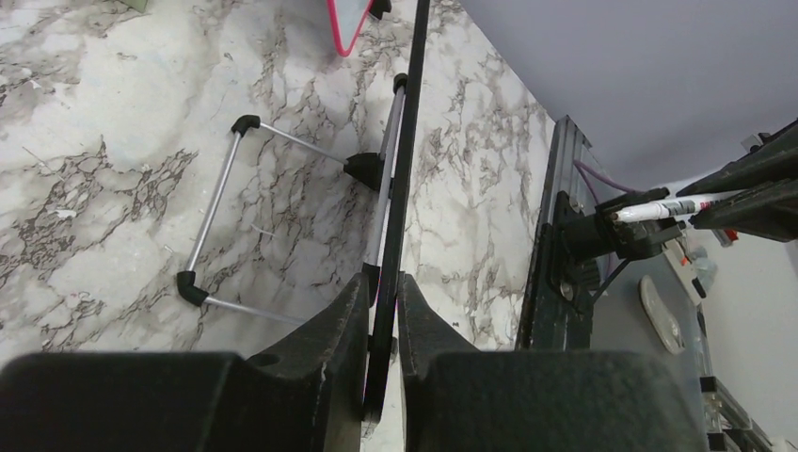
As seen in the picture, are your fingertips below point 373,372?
No.

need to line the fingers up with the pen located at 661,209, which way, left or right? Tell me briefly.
Hmm, right.

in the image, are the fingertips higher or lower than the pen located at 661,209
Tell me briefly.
The fingertips are lower in the image.

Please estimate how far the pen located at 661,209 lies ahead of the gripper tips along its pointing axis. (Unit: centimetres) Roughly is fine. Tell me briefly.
6 cm from the fingertips.

